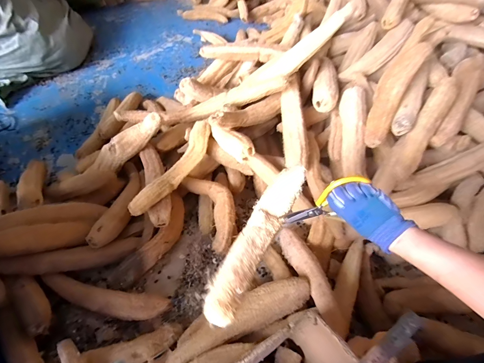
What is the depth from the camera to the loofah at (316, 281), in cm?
76.4
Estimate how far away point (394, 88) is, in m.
0.84
